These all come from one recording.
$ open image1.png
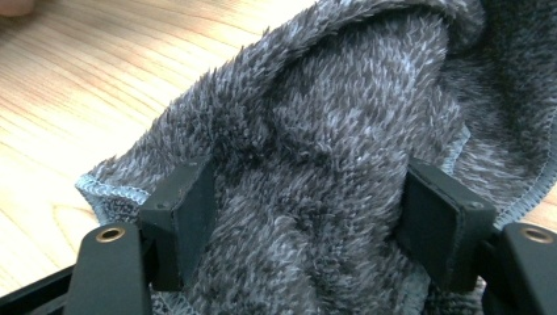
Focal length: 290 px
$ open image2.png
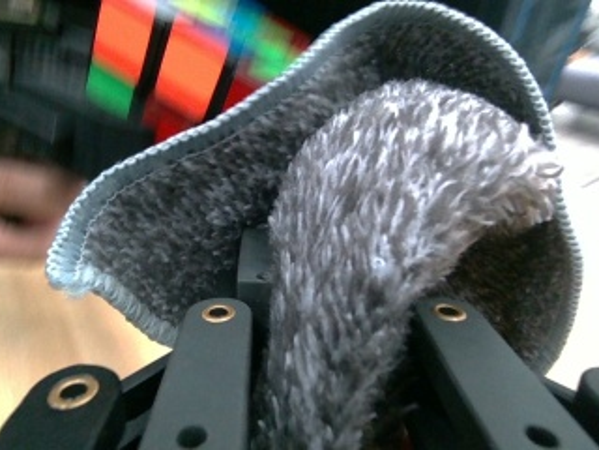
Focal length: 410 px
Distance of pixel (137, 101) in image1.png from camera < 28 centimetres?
Yes.

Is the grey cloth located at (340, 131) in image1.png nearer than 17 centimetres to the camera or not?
Yes.

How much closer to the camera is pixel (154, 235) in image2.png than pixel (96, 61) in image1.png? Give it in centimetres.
6.4 centimetres.

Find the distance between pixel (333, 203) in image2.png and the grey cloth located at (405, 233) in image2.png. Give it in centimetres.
1.3 centimetres.

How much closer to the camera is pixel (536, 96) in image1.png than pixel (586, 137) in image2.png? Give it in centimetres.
262.0 centimetres.

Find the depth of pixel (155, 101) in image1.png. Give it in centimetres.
13.8 centimetres.

